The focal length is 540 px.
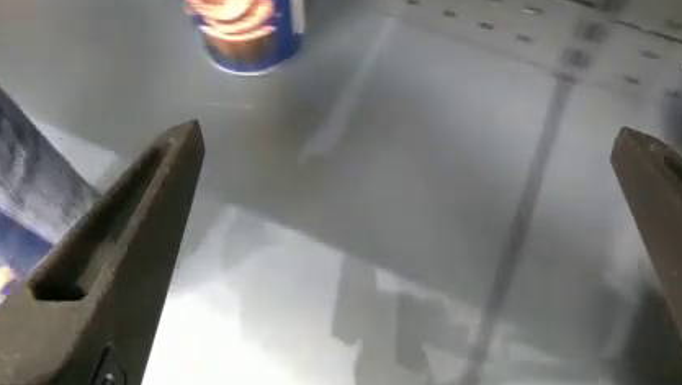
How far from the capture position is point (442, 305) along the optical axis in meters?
0.286

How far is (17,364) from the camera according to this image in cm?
6.9

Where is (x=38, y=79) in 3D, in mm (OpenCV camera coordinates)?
(-205, -77, 371)

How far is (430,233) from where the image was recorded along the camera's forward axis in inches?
12.02

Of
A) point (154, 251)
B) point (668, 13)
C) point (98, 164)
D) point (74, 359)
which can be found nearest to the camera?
point (74, 359)

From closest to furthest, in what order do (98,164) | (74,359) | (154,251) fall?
(74,359) < (154,251) < (98,164)

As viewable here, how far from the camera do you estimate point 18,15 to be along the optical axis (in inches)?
15.82

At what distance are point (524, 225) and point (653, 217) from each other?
0.209m

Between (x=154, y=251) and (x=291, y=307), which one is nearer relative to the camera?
(x=154, y=251)

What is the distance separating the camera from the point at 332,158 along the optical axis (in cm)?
33.2

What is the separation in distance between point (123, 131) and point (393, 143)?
0.560 feet

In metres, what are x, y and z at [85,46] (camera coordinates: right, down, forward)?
(-0.180, -0.104, 0.384)

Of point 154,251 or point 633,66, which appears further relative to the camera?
point 633,66

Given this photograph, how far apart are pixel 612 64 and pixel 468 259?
5.77 inches

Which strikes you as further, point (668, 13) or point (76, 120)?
point (76, 120)

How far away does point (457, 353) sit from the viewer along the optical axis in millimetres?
274

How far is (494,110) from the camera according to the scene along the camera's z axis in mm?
339

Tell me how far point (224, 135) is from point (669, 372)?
0.282 m

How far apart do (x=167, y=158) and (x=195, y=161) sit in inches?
0.58

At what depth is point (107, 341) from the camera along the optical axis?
80 mm

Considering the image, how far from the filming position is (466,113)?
1.117ft

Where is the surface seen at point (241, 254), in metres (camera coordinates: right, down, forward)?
(-0.055, 0.034, 0.304)

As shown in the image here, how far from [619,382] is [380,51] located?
24.2 cm
